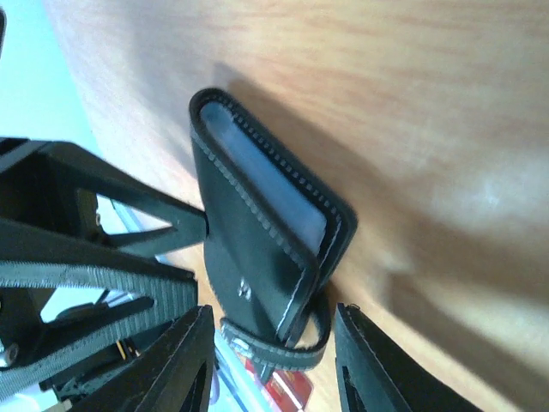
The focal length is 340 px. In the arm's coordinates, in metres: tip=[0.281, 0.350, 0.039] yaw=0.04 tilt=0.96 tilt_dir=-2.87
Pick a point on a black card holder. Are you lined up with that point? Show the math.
Black card holder: at (280, 231)
Spot straight below the gripper: (287, 314)
Error right in the image ≈ -0.006 m
Error up in the image ≈ 0.026 m
Image right, in the arm's axes = (cos(yaw), sin(yaw)) = (cos(0.04), sin(0.04)) = (0.999, 0.040)
Image up, in the arm's axes = (-sin(yaw), cos(yaw)) = (-0.040, 0.999)
Move = error right × image right + error up × image up = -0.006 × (0.999, 0.040) + 0.026 × (-0.040, 0.999) = (-0.007, 0.026) m
New position = tip + move = (0.281, 0.350) + (-0.007, 0.026) = (0.274, 0.376) m
Length of the move = √((-0.007)² + 0.026²) = 0.027 m
Lined up (within 0.02 m)? 0.027 ≥ 0.02, so no
